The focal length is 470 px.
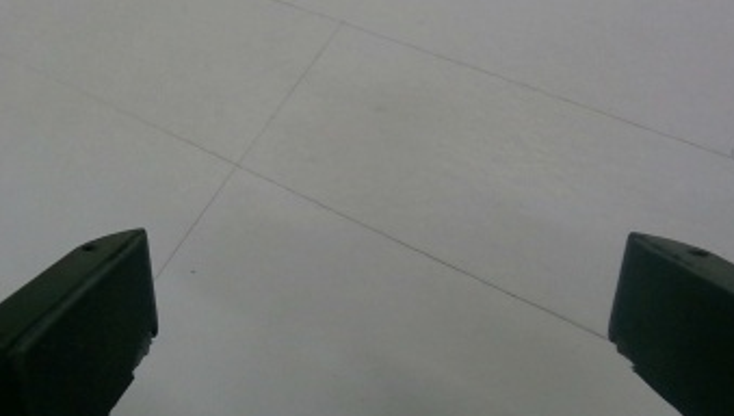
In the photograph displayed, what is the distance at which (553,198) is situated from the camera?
191 mm

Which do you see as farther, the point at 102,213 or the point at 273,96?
the point at 273,96

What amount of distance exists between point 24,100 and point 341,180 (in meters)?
0.163

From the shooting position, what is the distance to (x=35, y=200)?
195 mm

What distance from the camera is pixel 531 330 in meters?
0.168

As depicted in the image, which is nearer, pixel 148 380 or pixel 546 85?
pixel 148 380

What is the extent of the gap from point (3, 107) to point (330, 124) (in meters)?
0.162

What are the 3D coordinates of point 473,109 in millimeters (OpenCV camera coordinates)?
(46, -43, 211)

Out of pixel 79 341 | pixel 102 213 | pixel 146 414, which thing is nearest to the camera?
pixel 79 341

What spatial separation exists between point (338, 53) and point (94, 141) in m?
0.121

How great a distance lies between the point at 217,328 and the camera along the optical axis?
0.170 metres

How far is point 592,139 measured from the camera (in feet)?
0.666

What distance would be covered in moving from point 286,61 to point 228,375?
145 millimetres

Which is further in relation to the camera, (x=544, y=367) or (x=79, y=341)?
(x=544, y=367)

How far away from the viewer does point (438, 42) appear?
0.752ft

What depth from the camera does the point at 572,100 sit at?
0.212m

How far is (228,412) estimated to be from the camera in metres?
0.157

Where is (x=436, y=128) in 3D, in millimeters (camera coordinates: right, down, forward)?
(30, -34, 207)

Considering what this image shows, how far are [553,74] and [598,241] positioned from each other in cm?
8.1

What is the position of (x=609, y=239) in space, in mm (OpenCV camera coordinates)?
(91, 12, 183)

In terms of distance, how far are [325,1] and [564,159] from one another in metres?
0.141

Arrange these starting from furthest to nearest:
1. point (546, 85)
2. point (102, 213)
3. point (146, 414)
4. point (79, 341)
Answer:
point (546, 85)
point (102, 213)
point (146, 414)
point (79, 341)

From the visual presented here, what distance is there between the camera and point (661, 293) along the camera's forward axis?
82mm
